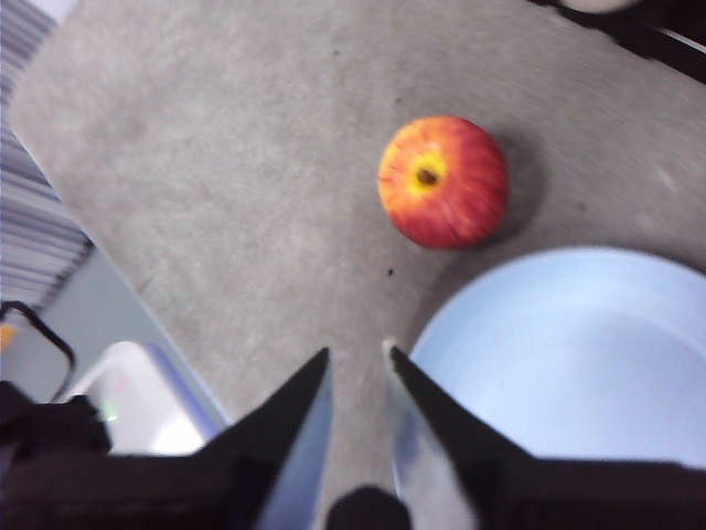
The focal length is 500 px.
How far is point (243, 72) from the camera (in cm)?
41.4
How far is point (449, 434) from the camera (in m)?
0.09
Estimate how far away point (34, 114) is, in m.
0.52
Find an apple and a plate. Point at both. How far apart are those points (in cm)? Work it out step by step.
Apple: at (445, 182), depth ≈ 25.9 cm
Plate: at (574, 353), depth ≈ 27.2 cm
Offset across the image ≈ 11.6 cm
Depth offset = 27.2 - 25.9 = 1.3 cm
Total distance = √(offset across the image² + depth offset²) = √(11.6² + 1.3²) = 11.7 cm
